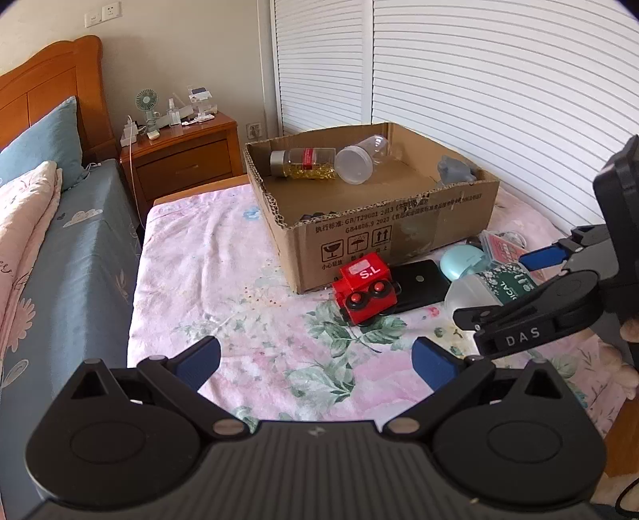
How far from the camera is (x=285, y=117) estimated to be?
1.38 metres

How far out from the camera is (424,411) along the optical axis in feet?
0.21

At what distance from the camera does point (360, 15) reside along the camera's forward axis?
64.2 centimetres

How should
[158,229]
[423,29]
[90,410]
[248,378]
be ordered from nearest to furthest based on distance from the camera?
1. [90,410]
2. [248,378]
3. [158,229]
4. [423,29]

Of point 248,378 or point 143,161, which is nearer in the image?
point 248,378

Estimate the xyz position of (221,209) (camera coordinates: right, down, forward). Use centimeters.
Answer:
(-13.3, -8.1, 39.3)

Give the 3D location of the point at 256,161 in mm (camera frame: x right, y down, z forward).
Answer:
(-89, -157, 412)

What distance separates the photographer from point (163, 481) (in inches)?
1.59

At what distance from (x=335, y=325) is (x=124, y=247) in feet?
2.39

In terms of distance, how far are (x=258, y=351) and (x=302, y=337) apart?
0.04 meters

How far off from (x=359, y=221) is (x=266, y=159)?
24.0 cm

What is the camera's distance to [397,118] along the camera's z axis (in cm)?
73.0

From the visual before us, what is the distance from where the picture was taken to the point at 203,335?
9.45 inches

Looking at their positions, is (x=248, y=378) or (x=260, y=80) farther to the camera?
(x=260, y=80)

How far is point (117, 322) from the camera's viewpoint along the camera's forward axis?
0.47m

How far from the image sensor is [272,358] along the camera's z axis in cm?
22.5

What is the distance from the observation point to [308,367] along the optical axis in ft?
0.72

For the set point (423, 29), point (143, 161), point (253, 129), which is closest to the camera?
point (423, 29)

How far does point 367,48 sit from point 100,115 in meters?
1.03

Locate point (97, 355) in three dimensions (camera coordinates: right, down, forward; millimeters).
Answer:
(-324, 129, 339)

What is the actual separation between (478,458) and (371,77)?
3.020ft

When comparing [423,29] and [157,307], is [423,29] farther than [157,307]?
Yes

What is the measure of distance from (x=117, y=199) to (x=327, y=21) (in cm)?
93.2
